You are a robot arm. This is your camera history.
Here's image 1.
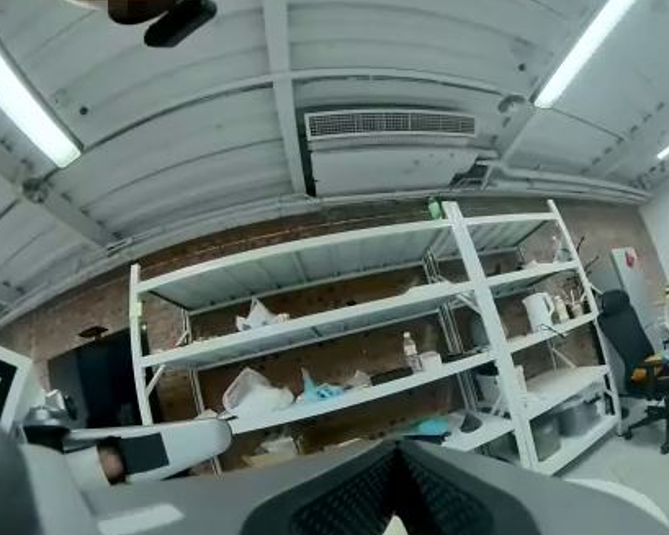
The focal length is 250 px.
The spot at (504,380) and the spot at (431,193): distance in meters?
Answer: That's roughly 1.66m.
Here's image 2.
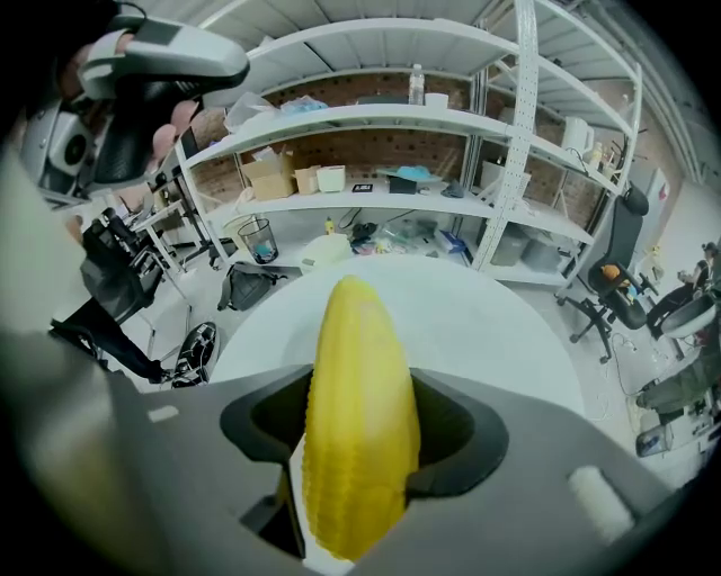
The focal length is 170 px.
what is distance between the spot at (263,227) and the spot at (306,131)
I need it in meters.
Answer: The distance is about 0.77m.
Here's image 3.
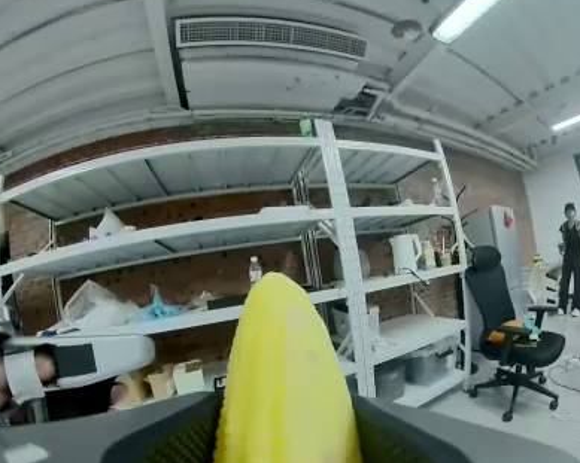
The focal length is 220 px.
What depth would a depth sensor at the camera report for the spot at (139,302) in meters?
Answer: I'd say 1.35m.
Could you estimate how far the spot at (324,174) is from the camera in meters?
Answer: Around 1.71m.
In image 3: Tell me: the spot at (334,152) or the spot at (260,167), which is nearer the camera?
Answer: Going with the spot at (334,152).
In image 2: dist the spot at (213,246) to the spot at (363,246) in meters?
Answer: Roughly 1.68m in a straight line.
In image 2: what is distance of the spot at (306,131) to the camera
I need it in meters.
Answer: I'd say 0.93m.
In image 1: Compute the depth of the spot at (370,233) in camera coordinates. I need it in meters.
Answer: The spot at (370,233) sits about 1.35m away.
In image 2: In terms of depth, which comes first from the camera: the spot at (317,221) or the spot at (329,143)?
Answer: The spot at (329,143) is the nearer one.
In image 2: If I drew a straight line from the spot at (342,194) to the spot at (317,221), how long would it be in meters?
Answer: The distance is about 0.72m.
